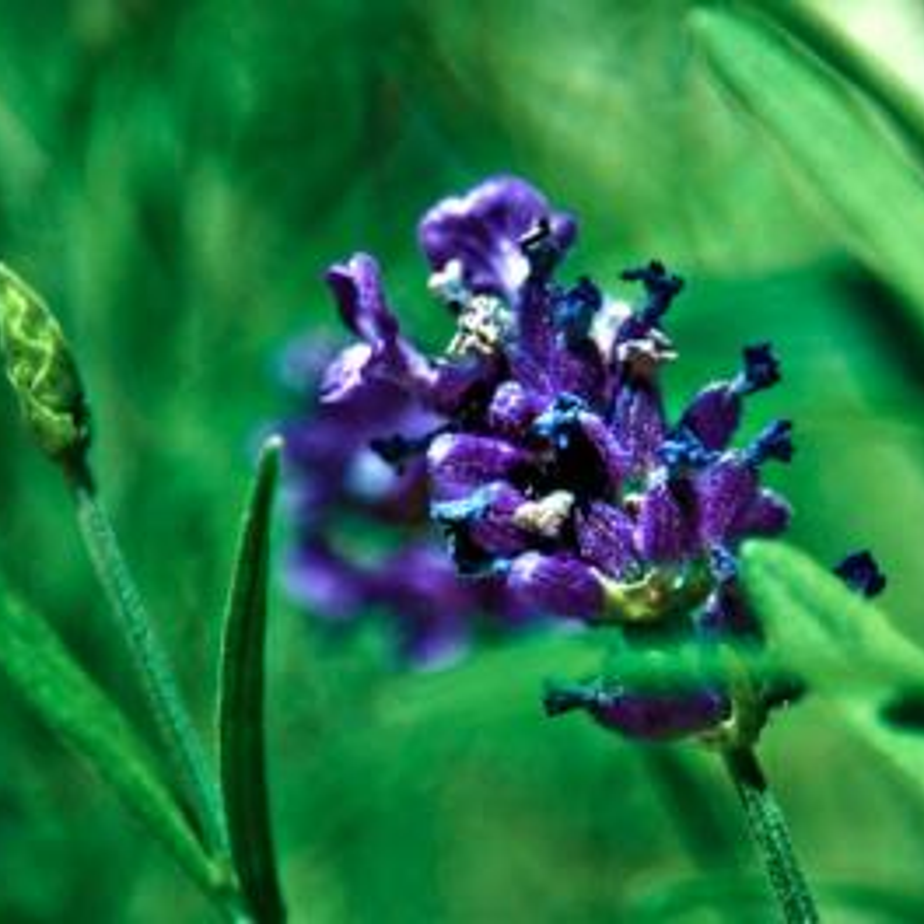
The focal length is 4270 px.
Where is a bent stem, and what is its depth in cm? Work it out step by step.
Location: (148, 659)
Edge pixels: (75, 463), (222, 855)
Span in pixels = √((222 - 75)² + (855 - 463)²) = 419 px
Actual span ≈ 1.7 cm
Depth = focal length × actual span / span in pixels = 4270 × 1.7 / 419 = 17.3 cm
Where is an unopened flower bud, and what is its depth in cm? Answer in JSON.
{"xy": [40, 369], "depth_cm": 18.2}
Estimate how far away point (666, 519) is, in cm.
17.9
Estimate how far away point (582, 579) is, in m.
0.178
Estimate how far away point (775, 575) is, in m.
0.170
